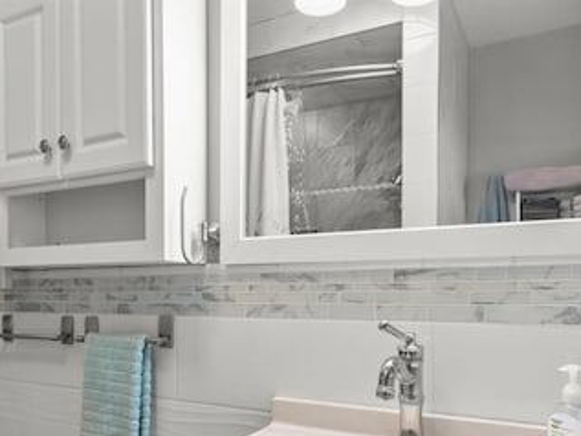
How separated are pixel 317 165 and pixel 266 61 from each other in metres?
0.28

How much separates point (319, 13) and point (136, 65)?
413 mm

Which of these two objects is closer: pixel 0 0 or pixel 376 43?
pixel 376 43

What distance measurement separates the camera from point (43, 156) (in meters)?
1.33

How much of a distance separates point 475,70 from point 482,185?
0.70 ft

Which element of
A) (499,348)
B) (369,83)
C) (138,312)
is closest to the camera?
(499,348)

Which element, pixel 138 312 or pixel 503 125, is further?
pixel 138 312

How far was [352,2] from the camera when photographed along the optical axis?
1.12m

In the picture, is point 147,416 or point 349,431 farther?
point 147,416

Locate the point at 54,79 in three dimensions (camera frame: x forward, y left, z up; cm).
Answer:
(133, 58, 33)

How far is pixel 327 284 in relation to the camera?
1076 mm

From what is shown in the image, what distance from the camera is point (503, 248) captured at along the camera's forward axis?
2.91 ft

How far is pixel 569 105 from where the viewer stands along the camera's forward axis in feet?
2.91

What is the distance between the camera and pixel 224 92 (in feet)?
4.01

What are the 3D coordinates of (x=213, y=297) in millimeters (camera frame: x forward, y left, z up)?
(1214, 181, -192)

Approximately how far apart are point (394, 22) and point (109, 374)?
1.01 meters

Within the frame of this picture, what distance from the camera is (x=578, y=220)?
33.1 inches

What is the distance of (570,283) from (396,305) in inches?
12.1

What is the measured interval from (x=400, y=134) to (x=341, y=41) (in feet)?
0.83

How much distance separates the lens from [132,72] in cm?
119

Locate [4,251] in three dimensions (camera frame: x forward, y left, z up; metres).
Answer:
(1.42, 0.77, -0.10)

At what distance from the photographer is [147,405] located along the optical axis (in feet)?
3.92

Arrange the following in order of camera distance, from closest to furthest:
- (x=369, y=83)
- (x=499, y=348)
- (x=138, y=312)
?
(x=499, y=348)
(x=369, y=83)
(x=138, y=312)
